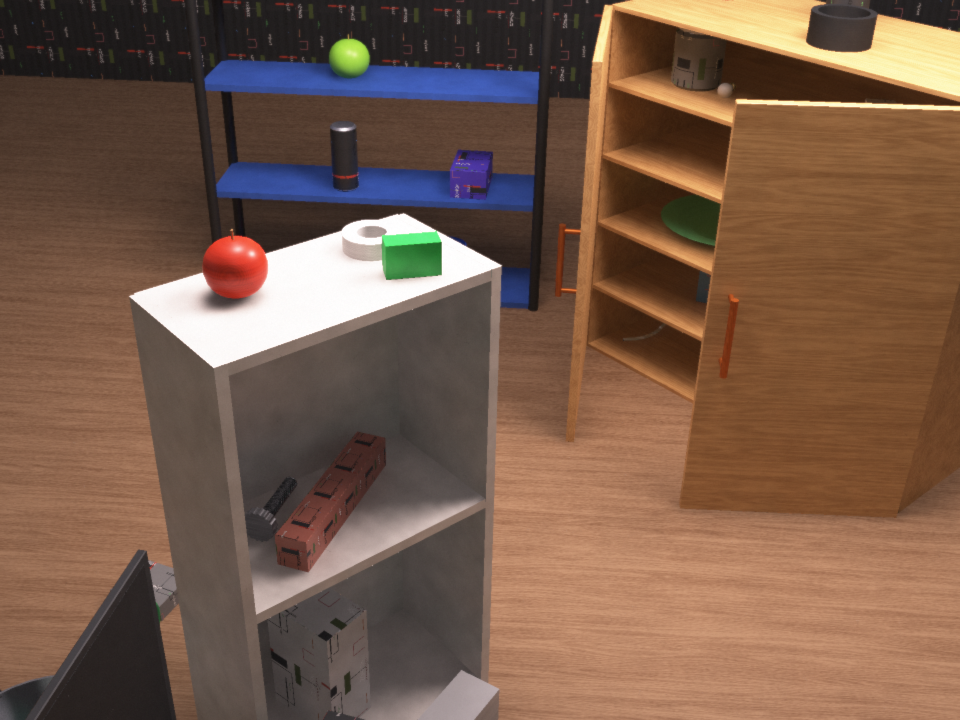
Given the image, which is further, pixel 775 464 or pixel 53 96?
pixel 53 96

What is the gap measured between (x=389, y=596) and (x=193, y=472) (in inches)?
19.72

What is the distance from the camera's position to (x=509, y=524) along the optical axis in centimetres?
171.9

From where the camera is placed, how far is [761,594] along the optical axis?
1.595 metres

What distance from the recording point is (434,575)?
143.6 cm

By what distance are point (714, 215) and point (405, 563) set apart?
972 mm

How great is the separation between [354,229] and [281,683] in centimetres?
58.6

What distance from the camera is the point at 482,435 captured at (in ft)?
4.068

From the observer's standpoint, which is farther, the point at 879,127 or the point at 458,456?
the point at 879,127

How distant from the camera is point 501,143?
3.191 meters

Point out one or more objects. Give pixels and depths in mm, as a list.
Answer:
- bolt (265, 518): 1188 mm

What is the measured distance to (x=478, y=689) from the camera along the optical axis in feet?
4.456

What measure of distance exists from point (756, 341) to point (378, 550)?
686 millimetres

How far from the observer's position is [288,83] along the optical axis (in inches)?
84.36

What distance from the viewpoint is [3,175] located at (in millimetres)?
2912

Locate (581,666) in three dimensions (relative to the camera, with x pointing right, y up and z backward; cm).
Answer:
(13.5, -40.7, -146.9)

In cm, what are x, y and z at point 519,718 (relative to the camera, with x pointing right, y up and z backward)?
(5.0, -45.1, -139.3)

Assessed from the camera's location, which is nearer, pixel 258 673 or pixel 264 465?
pixel 258 673
